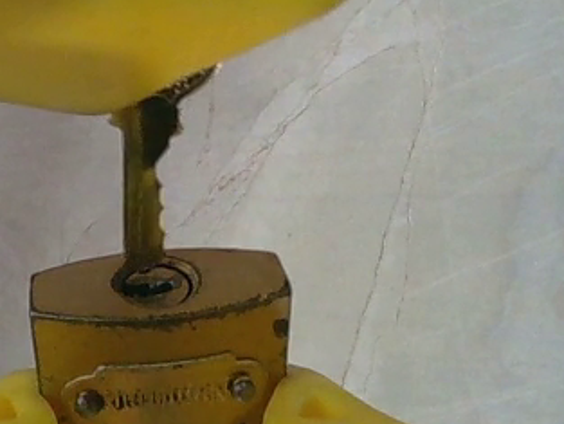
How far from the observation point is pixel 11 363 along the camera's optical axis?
22.1 cm

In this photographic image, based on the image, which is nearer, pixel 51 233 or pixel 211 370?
pixel 211 370

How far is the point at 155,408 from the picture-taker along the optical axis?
82 mm

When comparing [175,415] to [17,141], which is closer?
[175,415]

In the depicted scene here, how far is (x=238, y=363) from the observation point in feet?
0.27

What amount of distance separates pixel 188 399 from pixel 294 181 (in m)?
0.14

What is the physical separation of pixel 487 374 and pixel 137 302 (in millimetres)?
145

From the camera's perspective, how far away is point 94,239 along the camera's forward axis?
8.96 inches

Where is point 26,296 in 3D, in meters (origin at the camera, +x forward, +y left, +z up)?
(0.226, 0.084, -0.028)

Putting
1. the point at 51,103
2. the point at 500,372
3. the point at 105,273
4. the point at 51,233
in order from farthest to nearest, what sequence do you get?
the point at 51,233
the point at 500,372
the point at 105,273
the point at 51,103

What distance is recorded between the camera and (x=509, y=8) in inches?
8.96

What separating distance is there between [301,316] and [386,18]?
98 millimetres

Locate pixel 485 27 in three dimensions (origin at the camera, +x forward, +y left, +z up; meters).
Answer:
(0.227, -0.062, 0.057)

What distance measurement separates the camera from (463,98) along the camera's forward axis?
8.76 inches

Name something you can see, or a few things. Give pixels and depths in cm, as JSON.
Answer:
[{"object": "key", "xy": [143, 192], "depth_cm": 8.2}, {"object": "brass padlock", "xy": [161, 341], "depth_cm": 7.8}]

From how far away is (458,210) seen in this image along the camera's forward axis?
21.5 centimetres

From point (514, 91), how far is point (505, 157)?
0.02 metres

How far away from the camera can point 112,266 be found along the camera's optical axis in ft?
0.29
